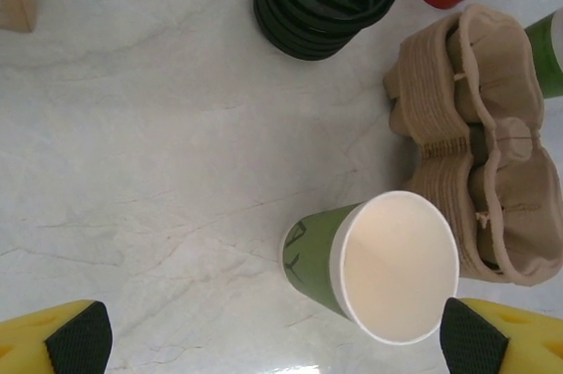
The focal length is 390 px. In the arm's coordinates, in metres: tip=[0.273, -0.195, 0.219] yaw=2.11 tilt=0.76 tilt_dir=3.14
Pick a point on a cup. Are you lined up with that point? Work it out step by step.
Cup: pixel (392, 253)
Going straight down, the gripper lands at: (146, 269)
Gap right in the image: about 0.139 m
Gap up in the image: about 0.011 m
Image right, in the arm's axes = (cos(yaw), sin(yaw)) = (cos(2.11), sin(2.11)) = (-0.513, 0.858)
Image up, in the arm's axes = (-sin(yaw), cos(yaw)) = (-0.858, -0.513)
Move = gap right * image right + gap up * image up = 0.139 * (-0.513, 0.858) + 0.011 * (-0.858, -0.513) = (-0.081, 0.114) m
New position = tip + move = (0.273, -0.195) + (-0.081, 0.114) = (0.192, -0.081) m
Length of the move = sqrt((-0.081)^2 + 0.114^2) = 0.140 m
Lined up (within 0.02 m)? 0.140 >= 0.02, so no
